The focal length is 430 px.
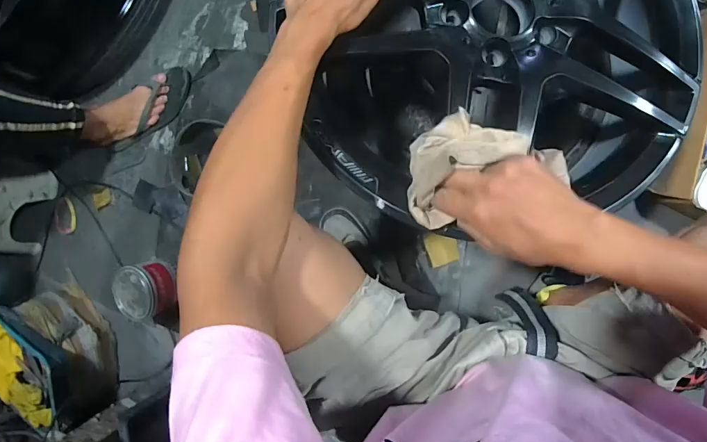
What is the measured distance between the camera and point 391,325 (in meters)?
0.419

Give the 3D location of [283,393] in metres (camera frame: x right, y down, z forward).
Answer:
(-0.048, 0.104, 0.244)

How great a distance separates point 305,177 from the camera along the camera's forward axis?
821mm

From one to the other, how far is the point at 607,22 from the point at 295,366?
513 millimetres

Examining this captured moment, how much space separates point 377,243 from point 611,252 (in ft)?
1.691

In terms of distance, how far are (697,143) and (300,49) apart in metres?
0.712

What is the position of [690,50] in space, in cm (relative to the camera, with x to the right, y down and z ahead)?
(39.3, -20.3, 36.2)

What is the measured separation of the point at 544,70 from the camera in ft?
1.293

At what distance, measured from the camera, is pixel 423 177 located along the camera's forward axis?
0.373 metres

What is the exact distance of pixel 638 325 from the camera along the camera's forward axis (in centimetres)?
41.9

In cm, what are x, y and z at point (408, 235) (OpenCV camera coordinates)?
(9.9, 2.7, 77.9)

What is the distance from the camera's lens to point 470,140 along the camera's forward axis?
37.0 cm

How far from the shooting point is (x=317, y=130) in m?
0.417

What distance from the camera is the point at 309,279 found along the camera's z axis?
36.3 cm

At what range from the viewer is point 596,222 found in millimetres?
303
